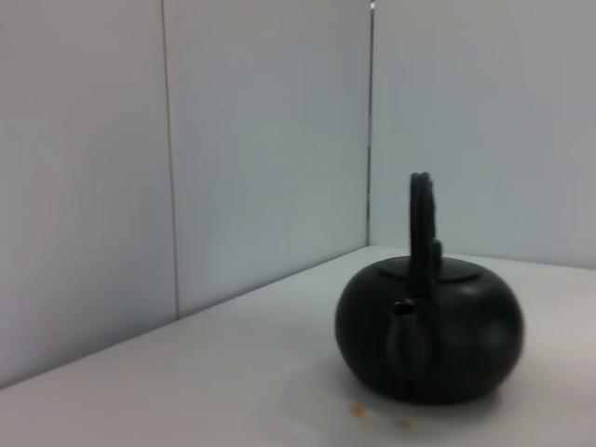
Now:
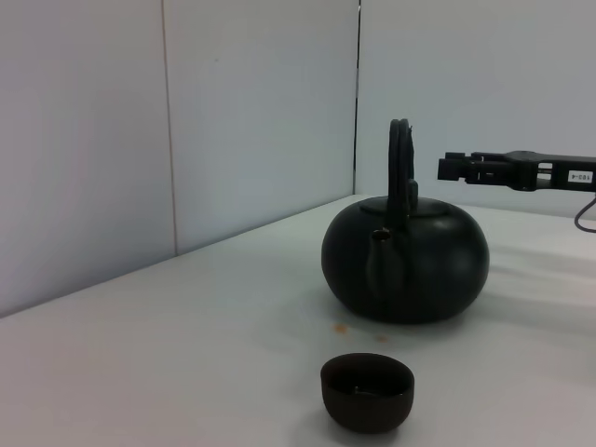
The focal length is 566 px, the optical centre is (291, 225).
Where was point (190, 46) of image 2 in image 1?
[193, 97]
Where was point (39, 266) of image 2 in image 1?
[24, 337]
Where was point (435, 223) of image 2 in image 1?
[463, 289]
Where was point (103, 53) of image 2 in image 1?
[100, 107]
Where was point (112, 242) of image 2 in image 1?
[106, 307]
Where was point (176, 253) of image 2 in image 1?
[177, 316]
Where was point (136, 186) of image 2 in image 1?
[133, 246]
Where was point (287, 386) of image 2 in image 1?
out of view
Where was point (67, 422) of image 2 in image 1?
out of view
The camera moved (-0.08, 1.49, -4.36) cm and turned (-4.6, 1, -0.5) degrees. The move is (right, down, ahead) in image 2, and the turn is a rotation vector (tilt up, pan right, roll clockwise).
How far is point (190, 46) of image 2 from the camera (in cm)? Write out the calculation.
Same point in image 1: (193, 97)
Lens distortion: small
Corrected for the turn = (193, 97) rotated by (4.6, -1, 0.5) degrees = (182, 47)
Shift in x = 182 − 190 = -8 px, too small to triangulate
Depth ≈ 61.2 cm
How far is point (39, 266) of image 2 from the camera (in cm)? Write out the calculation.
Same point in image 1: (24, 337)
Lens distortion: small
Corrected for the turn = (24, 337) rotated by (4.6, -1, 0.5) degrees = (14, 289)
Shift in x = 14 − 39 = -25 px
Pixels from centre = 14 − 291 = -277 px
Depth = (focal length × move right − pixels from centre × move ahead) / shift = (566 × (-0.08) − (-277) × (-4.36)) / (-25) = (-45.28 − 1207.72) / (-25) = -1253 / (-25) = 50.1 cm
